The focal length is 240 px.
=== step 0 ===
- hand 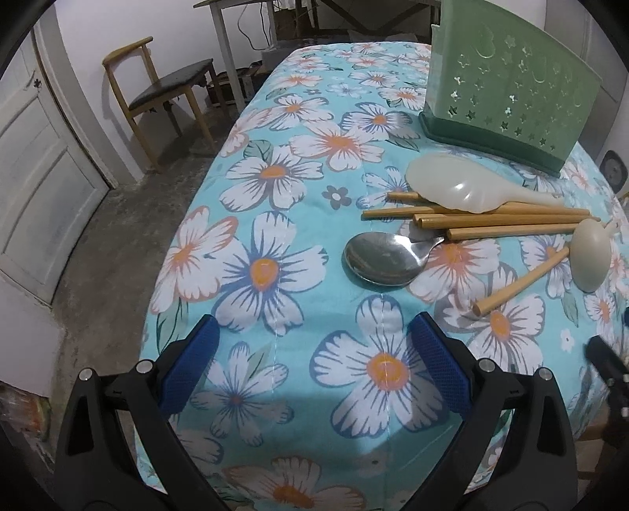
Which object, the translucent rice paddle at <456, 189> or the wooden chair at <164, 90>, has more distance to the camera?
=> the wooden chair
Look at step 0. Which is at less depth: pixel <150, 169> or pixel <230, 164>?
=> pixel <230, 164>
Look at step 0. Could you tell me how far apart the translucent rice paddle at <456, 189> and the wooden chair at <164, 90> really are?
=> approximately 104.8 cm
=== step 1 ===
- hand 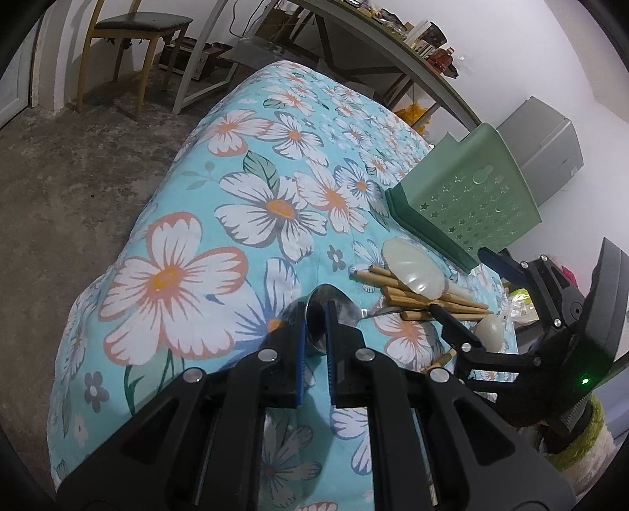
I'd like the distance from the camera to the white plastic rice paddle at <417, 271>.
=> approximately 19.2 cm
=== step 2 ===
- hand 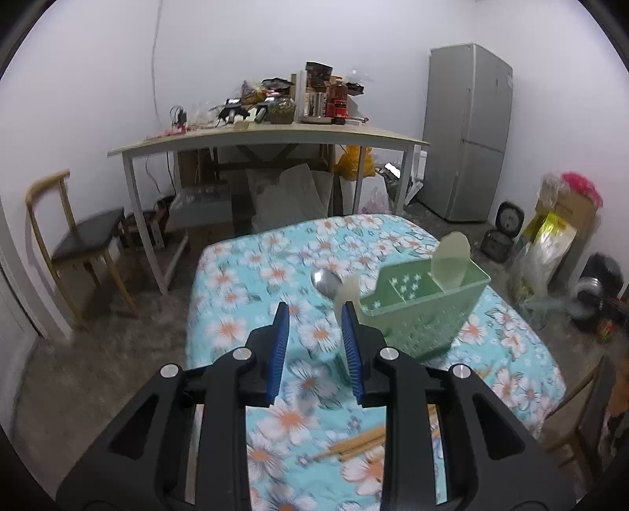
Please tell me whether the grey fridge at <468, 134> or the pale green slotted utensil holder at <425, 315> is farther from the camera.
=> the grey fridge
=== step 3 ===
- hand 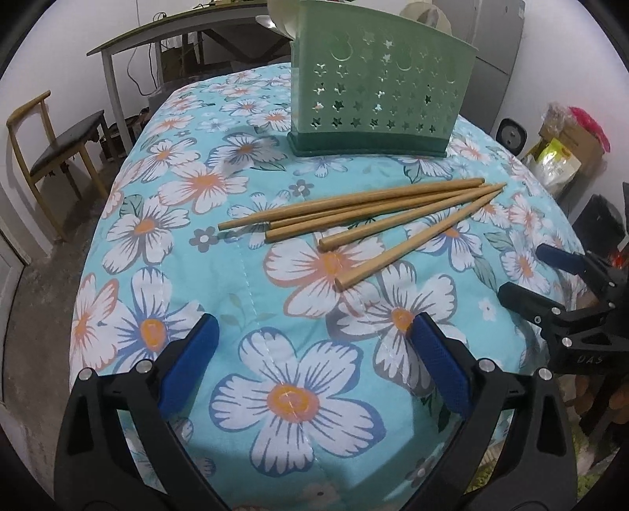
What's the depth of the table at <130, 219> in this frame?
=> approximately 13.5 cm
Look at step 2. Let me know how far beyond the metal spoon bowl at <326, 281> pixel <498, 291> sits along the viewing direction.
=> approximately 89.2 cm
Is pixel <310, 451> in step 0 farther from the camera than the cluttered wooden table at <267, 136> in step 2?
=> nope
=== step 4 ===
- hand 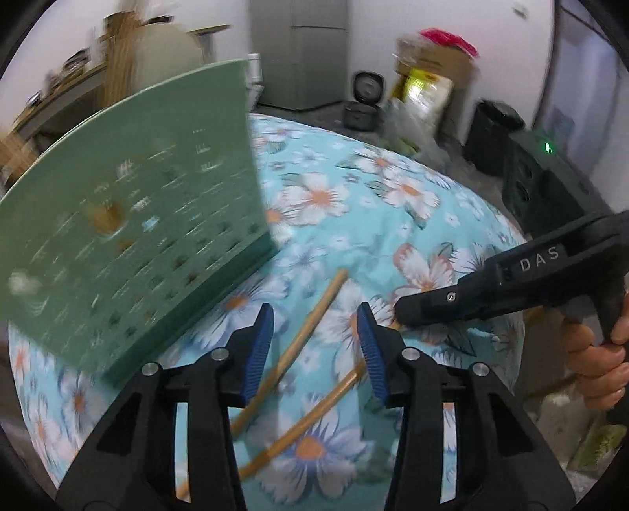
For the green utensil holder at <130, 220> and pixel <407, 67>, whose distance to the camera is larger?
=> pixel <407, 67>
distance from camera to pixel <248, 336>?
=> approximately 9.0 cm
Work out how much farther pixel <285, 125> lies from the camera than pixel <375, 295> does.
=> approximately 17.6 cm
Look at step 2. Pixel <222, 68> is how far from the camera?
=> approximately 145.0 cm
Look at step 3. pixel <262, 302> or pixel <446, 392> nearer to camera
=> pixel <446, 392>
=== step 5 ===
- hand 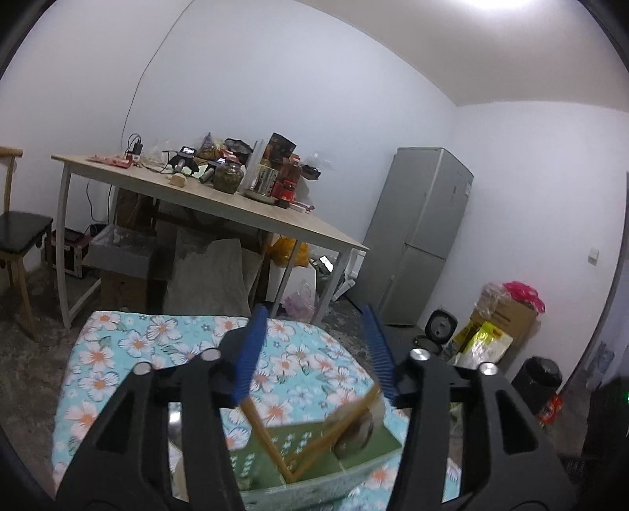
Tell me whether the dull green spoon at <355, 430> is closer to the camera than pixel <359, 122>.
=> yep
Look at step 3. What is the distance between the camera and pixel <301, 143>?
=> approximately 19.9 cm
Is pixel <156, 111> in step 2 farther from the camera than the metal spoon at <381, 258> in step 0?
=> yep
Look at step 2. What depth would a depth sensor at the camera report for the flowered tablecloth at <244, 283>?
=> approximately 41.8 cm
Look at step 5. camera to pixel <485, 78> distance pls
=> approximately 160.5 cm
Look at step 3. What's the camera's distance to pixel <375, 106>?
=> approximately 18.3 cm
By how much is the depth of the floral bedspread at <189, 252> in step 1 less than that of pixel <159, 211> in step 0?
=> 75.0 cm
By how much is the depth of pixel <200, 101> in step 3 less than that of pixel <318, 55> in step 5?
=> 141.7 cm
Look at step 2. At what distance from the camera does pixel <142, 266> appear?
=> approximately 117.8 cm
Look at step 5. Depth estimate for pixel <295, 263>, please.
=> approximately 180.6 cm
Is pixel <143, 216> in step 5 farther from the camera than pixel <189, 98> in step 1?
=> yep
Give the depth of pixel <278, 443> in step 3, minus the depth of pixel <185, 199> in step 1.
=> -4.5 cm
